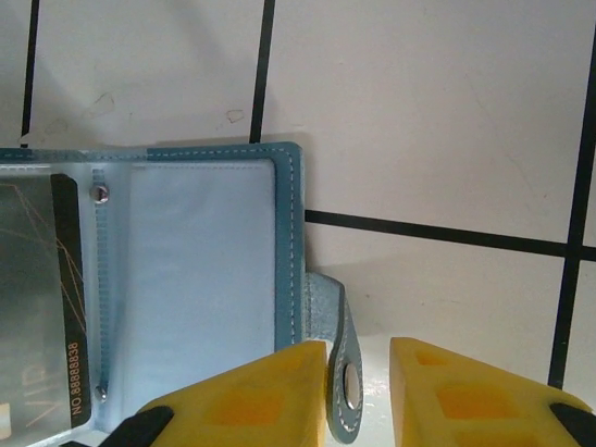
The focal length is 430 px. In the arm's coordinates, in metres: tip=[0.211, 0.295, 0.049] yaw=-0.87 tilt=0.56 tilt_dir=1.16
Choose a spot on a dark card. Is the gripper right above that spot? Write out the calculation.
Dark card: at (38, 310)
Where the gripper would land: (391, 320)
Error right in the picture ≈ -0.108 m
Error up in the picture ≈ 0.004 m
Picture right, in the arm's axes = (cos(yaw), sin(yaw)) = (cos(-0.87), sin(-0.87)) = (0.645, -0.764)
Picture up, in the arm's axes = (-sin(yaw), cos(yaw)) = (0.764, 0.645)
Move = error right * picture right + error up * picture up = -0.108 * (0.645, -0.764) + 0.004 * (0.764, 0.645) = (-0.067, 0.085) m
Goal = tip + move = (0.211, 0.295) + (-0.067, 0.085) = (0.144, 0.380) m
Distance to move = sqrt((-0.067)^2 + 0.085^2) = 0.108 m
Lined up (within 0.02 m)? 0.108 >= 0.02, so no
